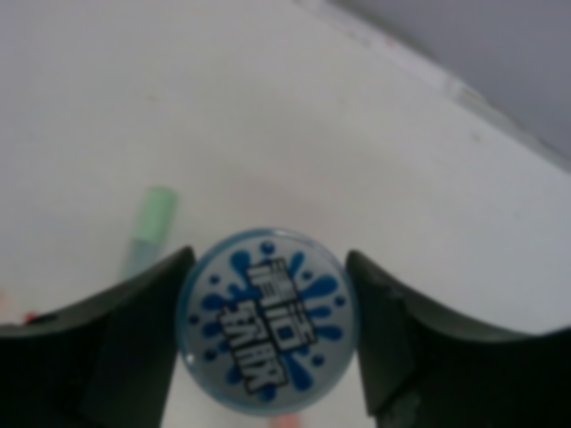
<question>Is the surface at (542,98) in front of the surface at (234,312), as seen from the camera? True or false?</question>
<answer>False.</answer>
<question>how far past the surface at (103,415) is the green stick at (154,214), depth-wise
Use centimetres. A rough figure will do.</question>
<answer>22 centimetres.</answer>
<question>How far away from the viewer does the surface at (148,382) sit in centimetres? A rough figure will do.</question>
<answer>10 centimetres.</answer>
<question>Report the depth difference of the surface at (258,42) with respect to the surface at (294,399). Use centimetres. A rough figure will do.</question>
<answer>23 centimetres.</answer>
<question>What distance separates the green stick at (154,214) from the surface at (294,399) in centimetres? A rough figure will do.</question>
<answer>23 centimetres.</answer>
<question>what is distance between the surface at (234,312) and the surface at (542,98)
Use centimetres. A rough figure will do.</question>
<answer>37 centimetres.</answer>
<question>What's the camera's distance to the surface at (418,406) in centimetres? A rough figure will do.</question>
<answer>7 centimetres.</answer>
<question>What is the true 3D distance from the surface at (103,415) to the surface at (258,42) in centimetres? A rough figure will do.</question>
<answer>35 centimetres.</answer>
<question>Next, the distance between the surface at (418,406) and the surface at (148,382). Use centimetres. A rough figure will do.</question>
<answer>7 centimetres.</answer>
